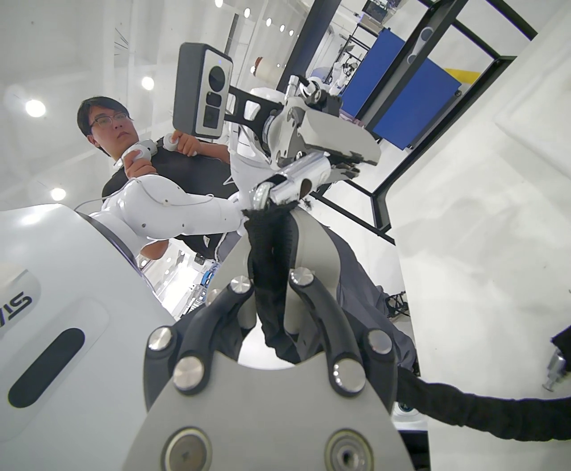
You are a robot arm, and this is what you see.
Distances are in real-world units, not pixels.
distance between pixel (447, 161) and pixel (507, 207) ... 23.0 centimeters
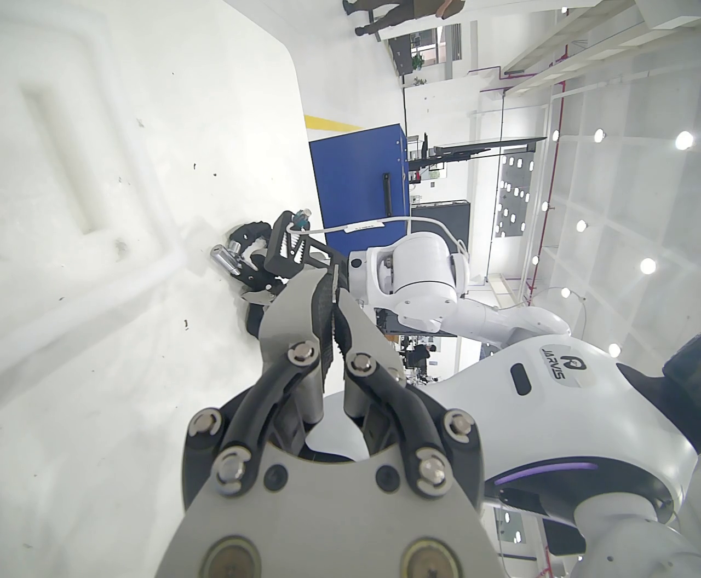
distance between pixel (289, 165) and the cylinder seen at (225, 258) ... 30.8 centimeters
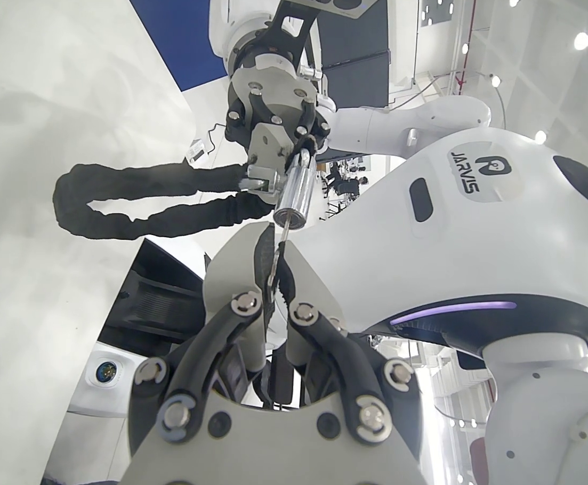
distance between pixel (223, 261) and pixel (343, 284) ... 29.1 centimeters
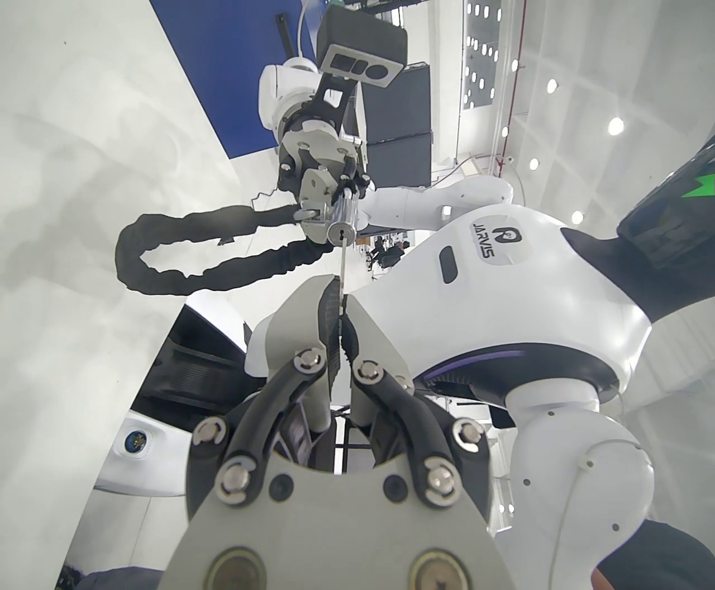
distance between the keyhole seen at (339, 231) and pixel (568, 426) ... 28.7 centimeters
